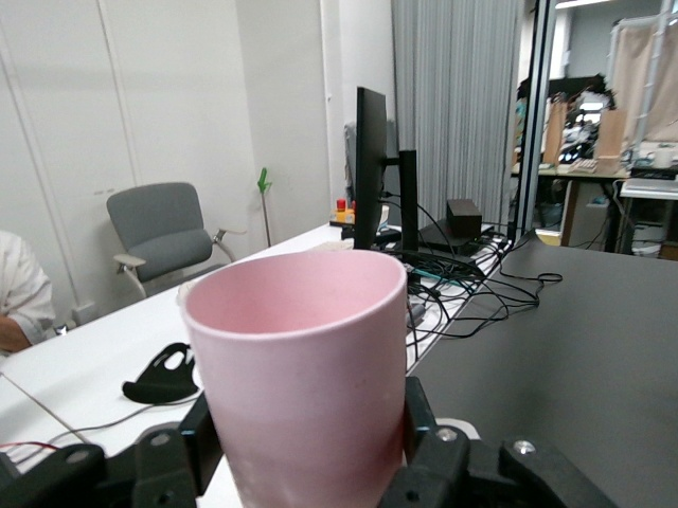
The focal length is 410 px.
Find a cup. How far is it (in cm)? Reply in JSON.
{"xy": [302, 370], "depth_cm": 9.7}
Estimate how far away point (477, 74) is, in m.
2.256
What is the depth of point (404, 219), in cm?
101.7
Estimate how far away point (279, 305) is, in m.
0.157
